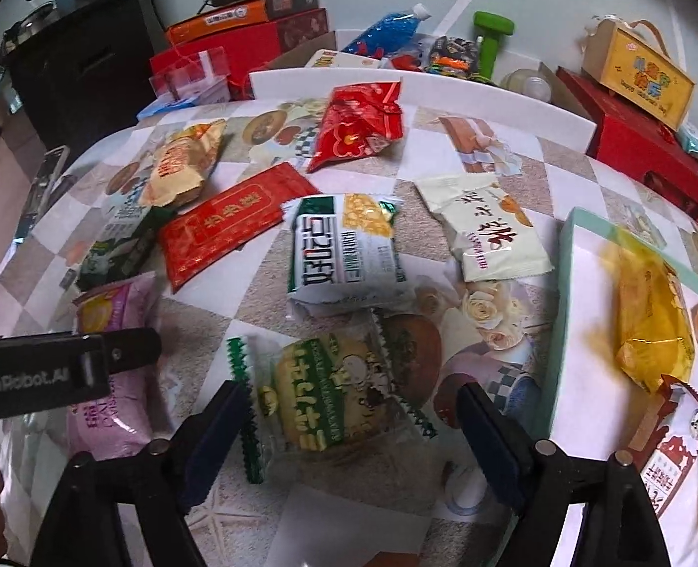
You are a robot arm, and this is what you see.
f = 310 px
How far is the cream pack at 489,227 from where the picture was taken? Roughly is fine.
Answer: about 16 cm
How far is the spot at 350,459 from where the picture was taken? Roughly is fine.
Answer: about 12 cm
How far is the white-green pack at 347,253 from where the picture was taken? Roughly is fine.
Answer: about 14 cm
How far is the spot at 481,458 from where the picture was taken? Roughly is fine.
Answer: about 8 cm
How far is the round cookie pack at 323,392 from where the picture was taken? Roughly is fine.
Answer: about 12 cm
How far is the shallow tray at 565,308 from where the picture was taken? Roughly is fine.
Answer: about 12 cm
